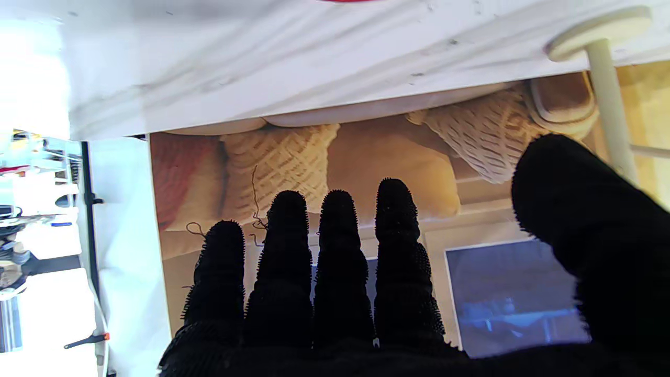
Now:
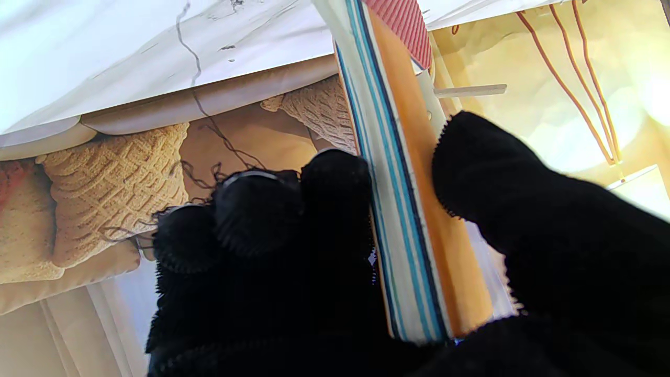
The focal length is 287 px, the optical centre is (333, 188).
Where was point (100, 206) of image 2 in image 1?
[259, 183]
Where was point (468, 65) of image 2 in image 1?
[644, 102]
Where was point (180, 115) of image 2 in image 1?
[335, 118]
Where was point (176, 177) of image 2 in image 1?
[320, 171]
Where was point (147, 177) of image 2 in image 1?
[298, 167]
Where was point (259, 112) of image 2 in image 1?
[404, 124]
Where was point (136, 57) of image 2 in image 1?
[346, 79]
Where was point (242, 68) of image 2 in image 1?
[416, 90]
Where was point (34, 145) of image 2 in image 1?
[222, 127]
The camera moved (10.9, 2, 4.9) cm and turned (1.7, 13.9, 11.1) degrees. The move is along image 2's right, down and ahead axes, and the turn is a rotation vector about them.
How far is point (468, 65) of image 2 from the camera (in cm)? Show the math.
Match in image 1: (644, 102)
Lens distortion: too large to triangulate
Depth by eye ≈ 59.0 cm
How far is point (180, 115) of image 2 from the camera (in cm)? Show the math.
Match in image 1: (335, 118)
Lens distortion: small
With the camera's turn undone = (335, 118) rotated by (-1.7, -13.9, -11.1) degrees = (251, 133)
Parallax in x = 251 − 180 = 71 px
Pixels from centre = 251 − 333 = -82 px
Depth = (focal length × move right − pixels from centre × move ahead) ÷ parallax = (287 × 10.9 − (-82) × 4.9) ÷ 71 = (3128.3 − (-401.8)) ÷ 71 = 3530.1 ÷ 71 = 49.7 cm
